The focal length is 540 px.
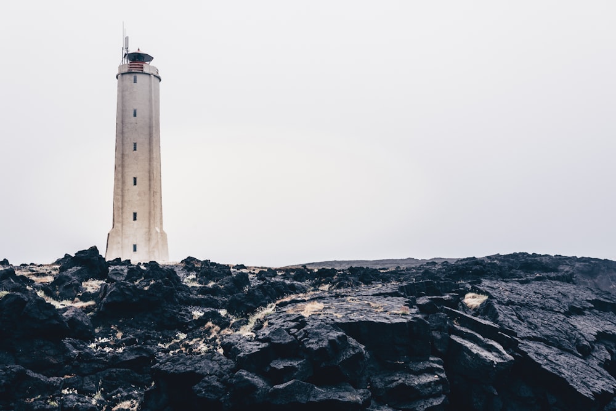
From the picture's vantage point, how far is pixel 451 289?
135 ft

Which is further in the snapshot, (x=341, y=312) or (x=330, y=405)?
(x=341, y=312)

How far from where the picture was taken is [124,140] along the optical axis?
61812 millimetres

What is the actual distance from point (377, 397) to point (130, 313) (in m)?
18.9

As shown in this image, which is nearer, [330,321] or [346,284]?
[330,321]

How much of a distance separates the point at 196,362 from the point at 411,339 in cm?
1041

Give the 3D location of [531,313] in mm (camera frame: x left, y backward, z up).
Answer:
(-14875, -35656, -7202)

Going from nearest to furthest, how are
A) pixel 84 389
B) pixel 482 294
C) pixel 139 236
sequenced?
pixel 84 389
pixel 482 294
pixel 139 236

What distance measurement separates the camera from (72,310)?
31.6m

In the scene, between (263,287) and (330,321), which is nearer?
(330,321)

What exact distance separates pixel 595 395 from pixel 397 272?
30.1 metres

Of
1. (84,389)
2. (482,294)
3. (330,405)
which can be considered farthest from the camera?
(482,294)

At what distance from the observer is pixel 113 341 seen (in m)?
31.6

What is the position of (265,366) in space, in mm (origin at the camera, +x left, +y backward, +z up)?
(1865, -23719, -7132)

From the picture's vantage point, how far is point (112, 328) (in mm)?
33750

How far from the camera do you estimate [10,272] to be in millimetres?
36688

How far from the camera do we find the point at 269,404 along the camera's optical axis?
21.9m

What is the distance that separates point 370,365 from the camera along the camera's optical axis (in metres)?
25.4

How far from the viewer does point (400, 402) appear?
78.7 ft

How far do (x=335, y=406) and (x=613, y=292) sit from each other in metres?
57.7

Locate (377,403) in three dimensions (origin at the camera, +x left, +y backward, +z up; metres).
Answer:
(-3.10, -23.81, -8.80)

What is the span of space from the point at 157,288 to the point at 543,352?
2471 centimetres

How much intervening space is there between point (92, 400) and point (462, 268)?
38.0m
